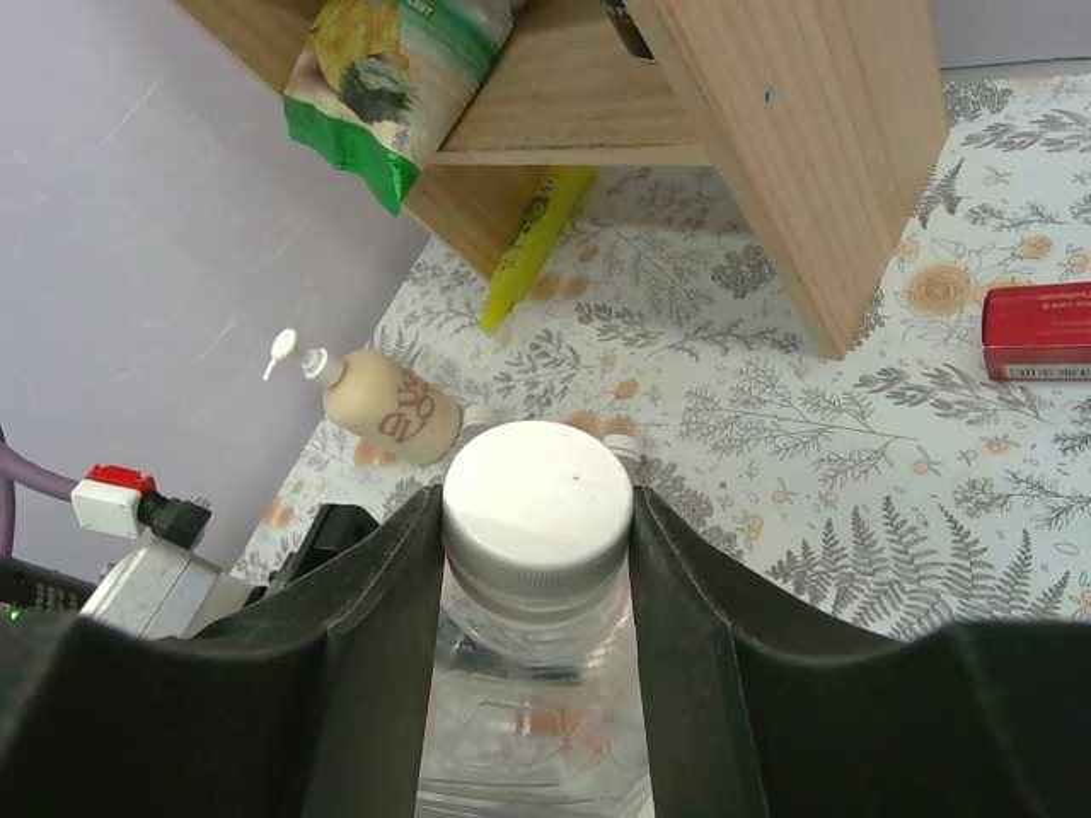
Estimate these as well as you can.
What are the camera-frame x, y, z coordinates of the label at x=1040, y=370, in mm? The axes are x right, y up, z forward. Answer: [283, 26, 378]
